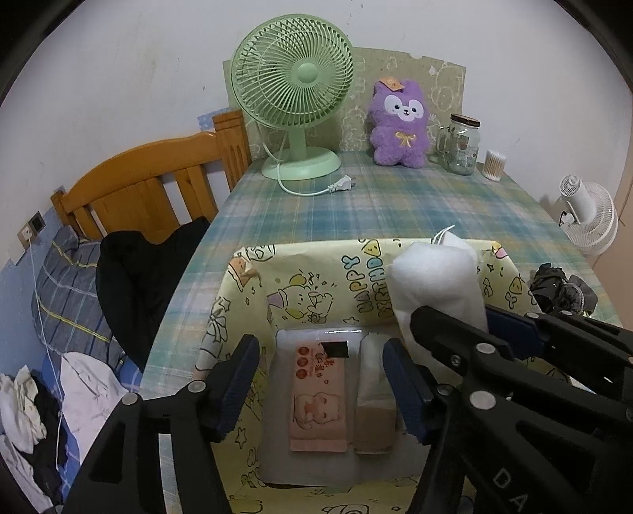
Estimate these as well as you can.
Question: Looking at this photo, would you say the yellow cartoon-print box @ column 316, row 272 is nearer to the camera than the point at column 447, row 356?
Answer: No.

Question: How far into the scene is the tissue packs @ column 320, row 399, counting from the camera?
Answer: 16cm from the camera.

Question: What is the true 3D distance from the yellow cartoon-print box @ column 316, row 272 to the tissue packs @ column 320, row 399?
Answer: My estimate is 9cm.

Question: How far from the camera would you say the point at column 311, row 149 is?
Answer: 52cm, roughly.

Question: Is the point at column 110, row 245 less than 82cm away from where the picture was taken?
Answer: Yes.

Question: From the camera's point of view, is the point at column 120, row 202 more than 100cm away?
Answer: No.

